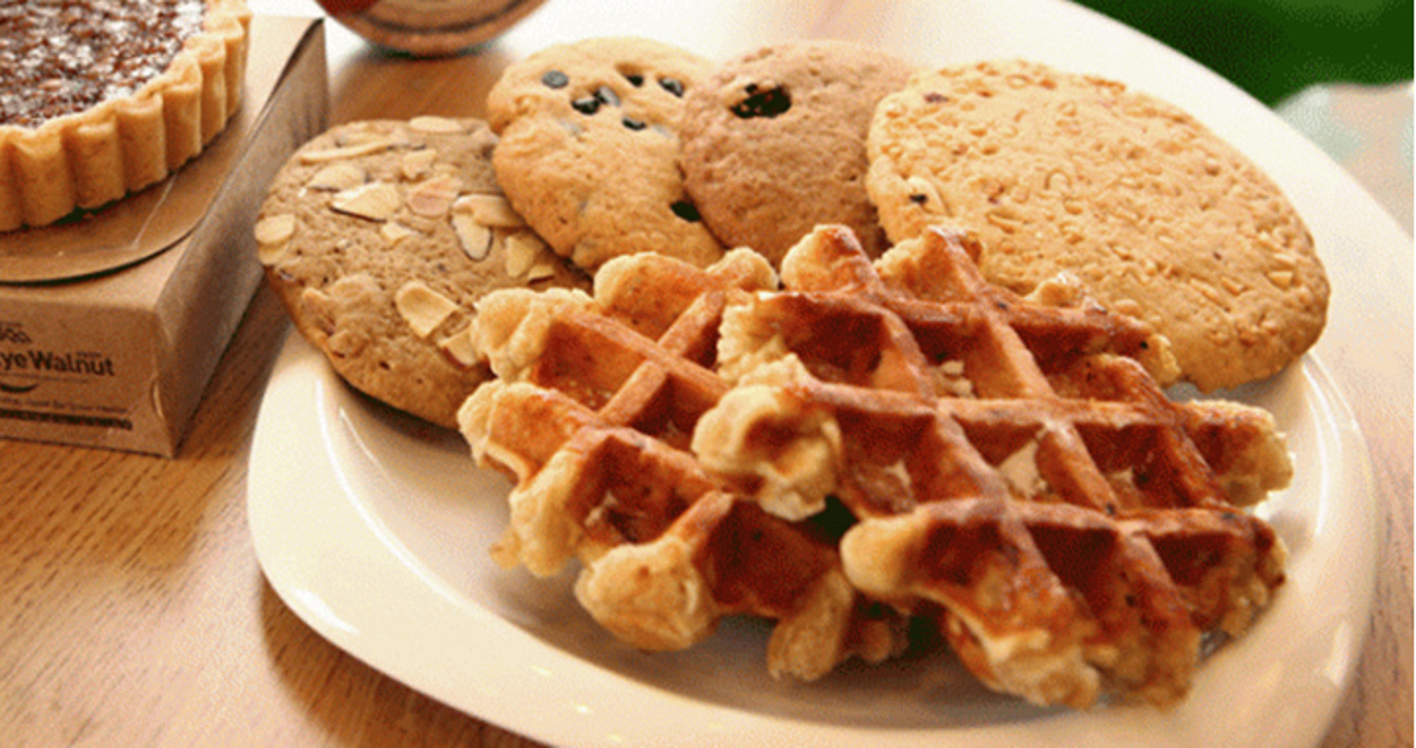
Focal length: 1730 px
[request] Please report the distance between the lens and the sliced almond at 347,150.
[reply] Maybe 34.7 centimeters.
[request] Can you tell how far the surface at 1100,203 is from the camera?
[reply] Close to 32.5 centimeters.
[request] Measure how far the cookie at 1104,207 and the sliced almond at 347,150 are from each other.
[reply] Close to 14.9 centimeters.
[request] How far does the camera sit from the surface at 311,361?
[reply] That's 31.0 centimeters.
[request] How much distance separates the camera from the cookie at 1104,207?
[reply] 32.5 centimeters, roughly.
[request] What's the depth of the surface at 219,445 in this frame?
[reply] Roughly 31.8 centimeters.
